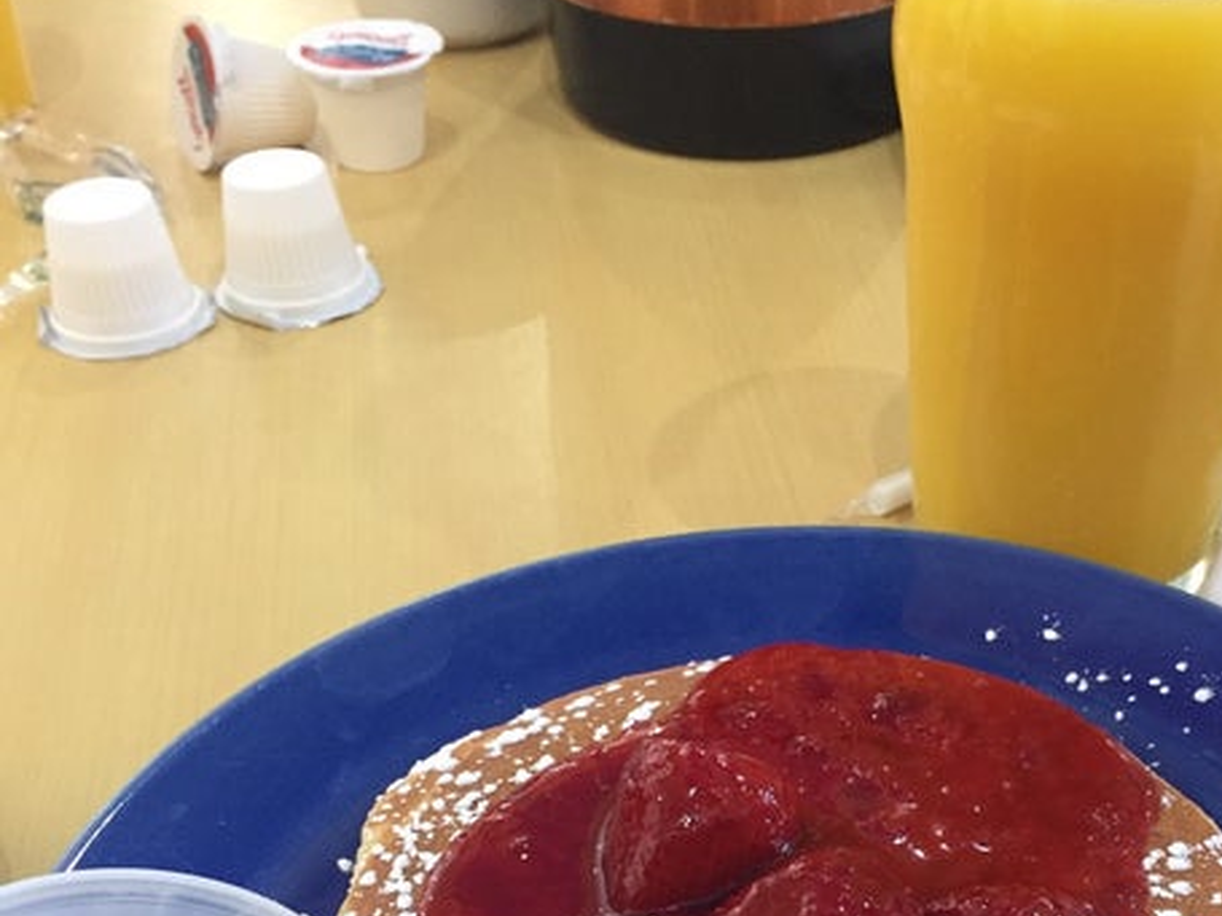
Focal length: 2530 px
Q: How wide is the white plastic cup at 116,275 where the fingers would close on it (centimeters)?
A: 4.1 cm
Q: will need to grip the small plastic container at 288,243, how wide is it
(Unit: centimeters)
A: 4.1 cm
Q: how far away is the white plastic cup at 116,275 from the small plastic container at 288,243
(Unit: centimeters)
A: 3.9 cm
